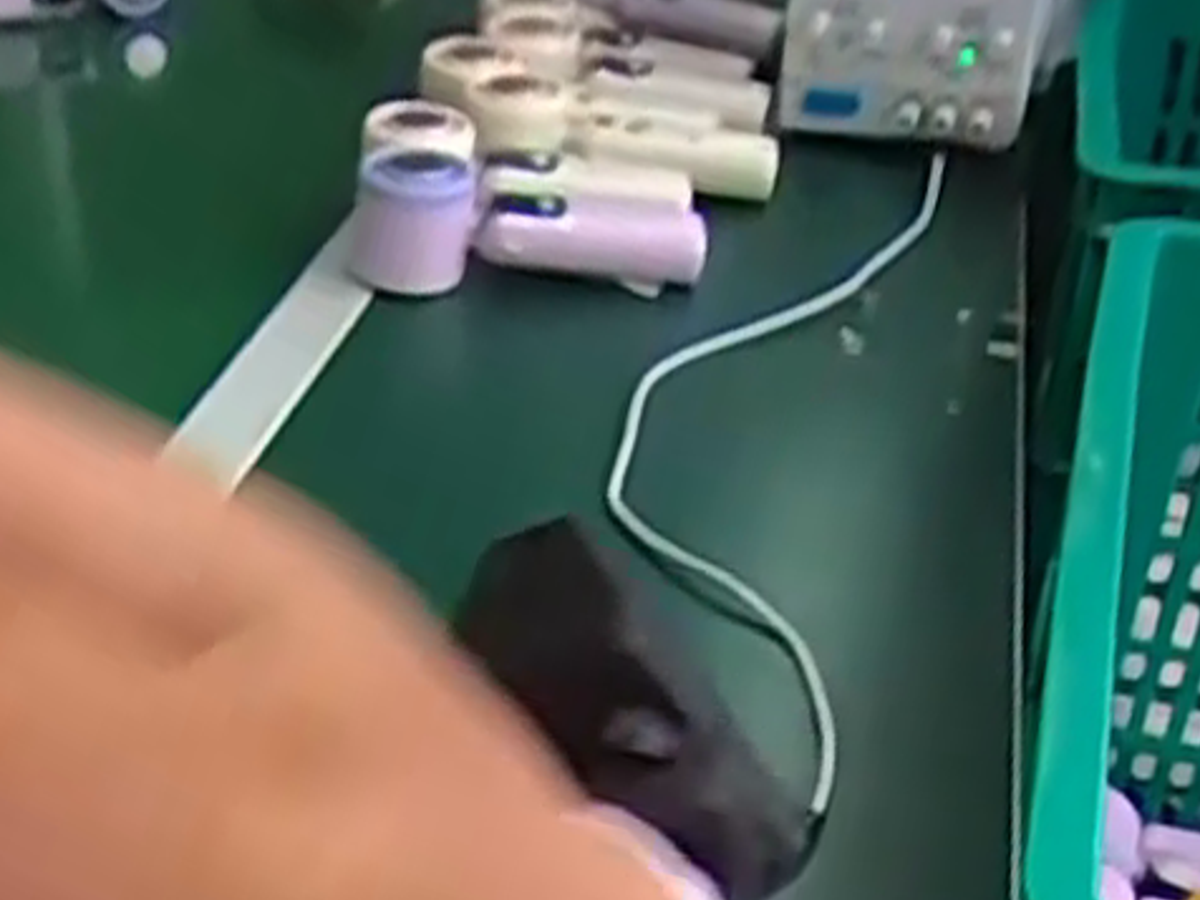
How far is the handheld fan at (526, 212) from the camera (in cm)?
81.6
